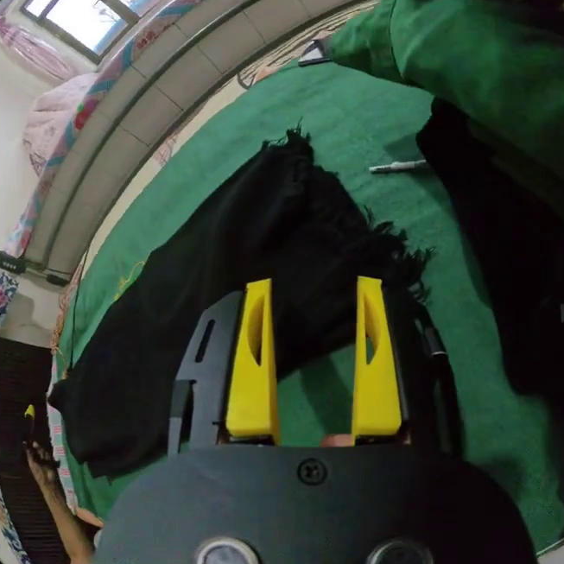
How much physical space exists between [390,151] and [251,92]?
38.4 centimetres

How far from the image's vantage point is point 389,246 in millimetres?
197

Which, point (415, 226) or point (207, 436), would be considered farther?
point (415, 226)

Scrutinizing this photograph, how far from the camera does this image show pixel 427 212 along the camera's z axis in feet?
0.619

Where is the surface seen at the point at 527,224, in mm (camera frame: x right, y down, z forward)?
(141, -35, 92)

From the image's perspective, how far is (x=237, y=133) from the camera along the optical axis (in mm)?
402

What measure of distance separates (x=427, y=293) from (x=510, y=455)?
0.494 ft

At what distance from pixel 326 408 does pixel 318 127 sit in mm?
342

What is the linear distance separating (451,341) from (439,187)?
0.143m

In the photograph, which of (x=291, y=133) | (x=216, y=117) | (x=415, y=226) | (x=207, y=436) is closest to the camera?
(x=207, y=436)

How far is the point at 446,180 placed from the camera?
0.148 meters

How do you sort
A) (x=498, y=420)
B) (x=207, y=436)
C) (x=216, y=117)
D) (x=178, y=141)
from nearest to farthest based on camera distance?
(x=207, y=436) → (x=498, y=420) → (x=216, y=117) → (x=178, y=141)

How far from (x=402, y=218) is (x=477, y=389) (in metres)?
0.159

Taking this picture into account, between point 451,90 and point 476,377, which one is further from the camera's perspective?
point 476,377

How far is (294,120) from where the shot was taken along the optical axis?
1.077 ft

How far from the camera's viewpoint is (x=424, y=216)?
0.623 feet

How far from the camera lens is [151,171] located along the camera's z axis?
2.151ft

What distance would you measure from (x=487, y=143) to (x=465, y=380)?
16.3 cm

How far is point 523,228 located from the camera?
0.095m

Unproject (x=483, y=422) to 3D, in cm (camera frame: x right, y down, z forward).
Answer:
(14.4, 10.5, 11.9)

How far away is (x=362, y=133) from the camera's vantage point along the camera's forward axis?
25.5cm

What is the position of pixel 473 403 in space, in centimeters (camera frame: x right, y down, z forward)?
(13.8, 9.1, 12.8)
